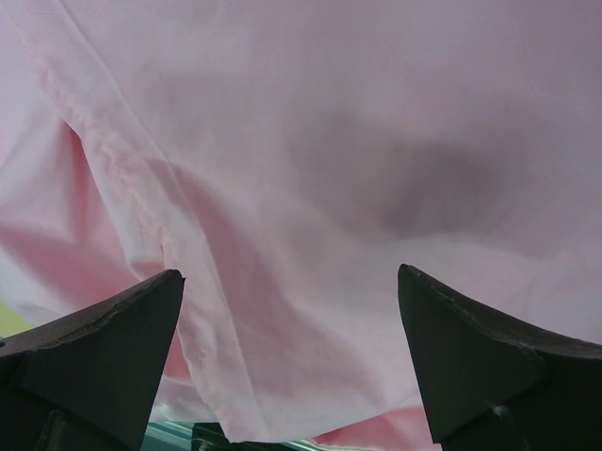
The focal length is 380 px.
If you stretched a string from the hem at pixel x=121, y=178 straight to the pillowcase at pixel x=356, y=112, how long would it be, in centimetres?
12.1 cm

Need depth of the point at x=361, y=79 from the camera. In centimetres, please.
13.5 cm

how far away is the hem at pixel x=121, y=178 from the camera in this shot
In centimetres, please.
18.6 cm

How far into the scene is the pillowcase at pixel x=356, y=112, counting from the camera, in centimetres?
14.2 cm

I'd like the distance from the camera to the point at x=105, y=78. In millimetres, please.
165 mm

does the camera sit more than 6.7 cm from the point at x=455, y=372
yes

